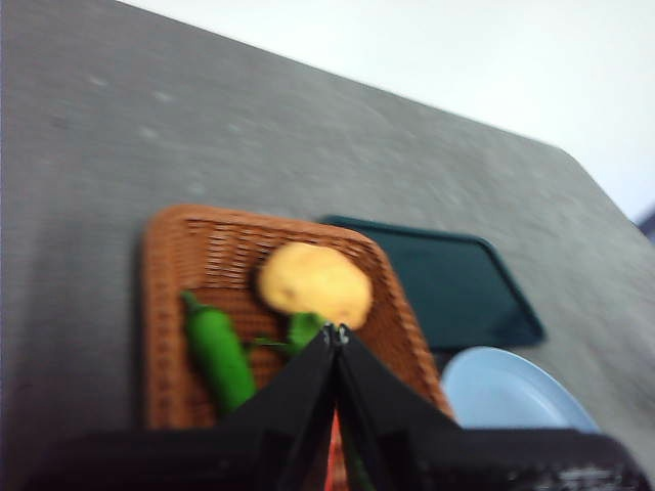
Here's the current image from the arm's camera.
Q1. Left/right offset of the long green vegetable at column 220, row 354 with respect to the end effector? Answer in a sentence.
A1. Centering the tool tip on the long green vegetable at column 220, row 354 calls for a sideways translation of 7.3cm left.

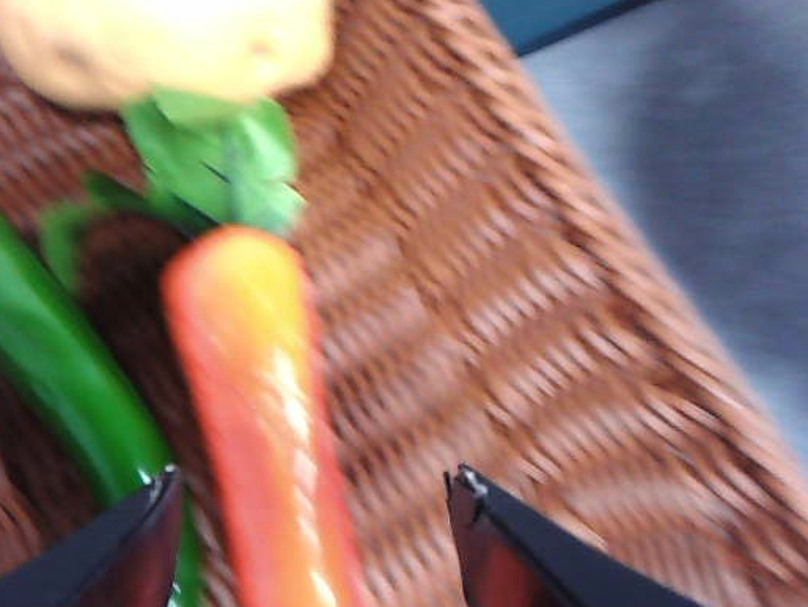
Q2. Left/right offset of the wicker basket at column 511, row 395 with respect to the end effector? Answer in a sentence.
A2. Centering the tool tip on the wicker basket at column 511, row 395 calls for a sideways translation of 5.6cm right.

